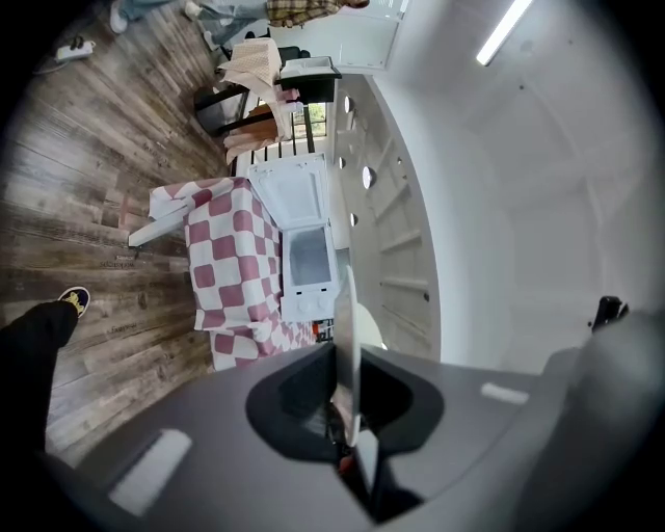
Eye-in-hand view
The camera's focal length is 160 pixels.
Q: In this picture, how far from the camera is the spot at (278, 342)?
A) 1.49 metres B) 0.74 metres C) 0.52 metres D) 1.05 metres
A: C) 0.52 metres
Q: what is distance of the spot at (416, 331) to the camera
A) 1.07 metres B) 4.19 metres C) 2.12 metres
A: B) 4.19 metres
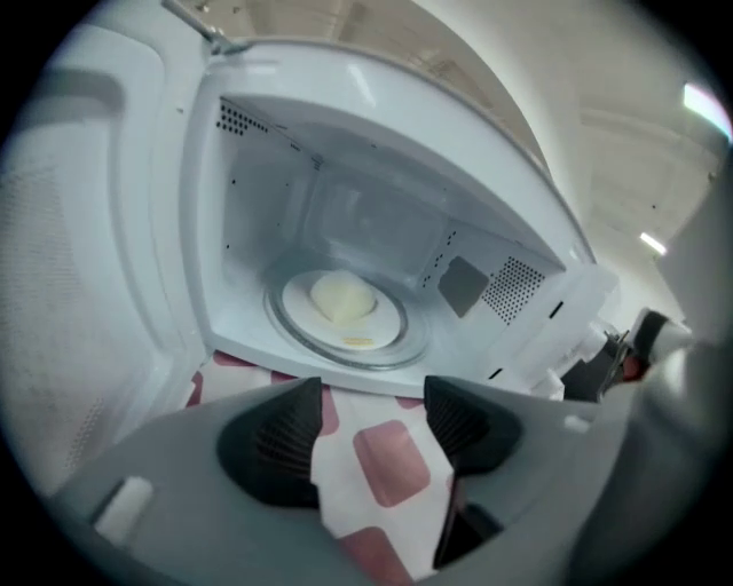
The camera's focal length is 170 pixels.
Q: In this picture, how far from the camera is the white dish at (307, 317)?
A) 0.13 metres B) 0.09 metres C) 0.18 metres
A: C) 0.18 metres
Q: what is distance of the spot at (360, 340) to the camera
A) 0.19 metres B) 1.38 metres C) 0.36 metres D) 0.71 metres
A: A) 0.19 metres
